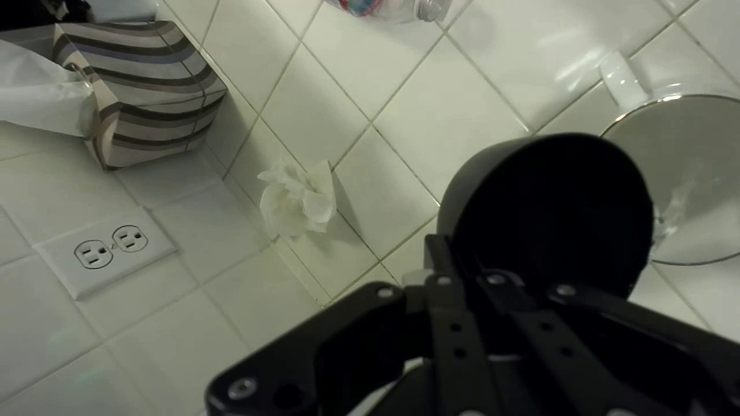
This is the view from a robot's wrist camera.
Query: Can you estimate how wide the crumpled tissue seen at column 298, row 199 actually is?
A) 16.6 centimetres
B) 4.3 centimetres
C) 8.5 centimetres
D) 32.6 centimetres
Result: C)
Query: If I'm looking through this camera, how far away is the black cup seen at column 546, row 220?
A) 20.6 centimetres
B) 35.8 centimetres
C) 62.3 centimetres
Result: A)
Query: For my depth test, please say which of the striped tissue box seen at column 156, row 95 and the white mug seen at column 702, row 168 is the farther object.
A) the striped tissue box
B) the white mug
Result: A)
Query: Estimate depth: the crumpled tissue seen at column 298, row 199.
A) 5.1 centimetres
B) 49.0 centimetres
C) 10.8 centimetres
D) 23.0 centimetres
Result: B)
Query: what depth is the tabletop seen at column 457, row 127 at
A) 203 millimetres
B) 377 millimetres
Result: B)
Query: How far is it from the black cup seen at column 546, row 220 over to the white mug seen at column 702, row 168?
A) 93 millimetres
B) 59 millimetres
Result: A)
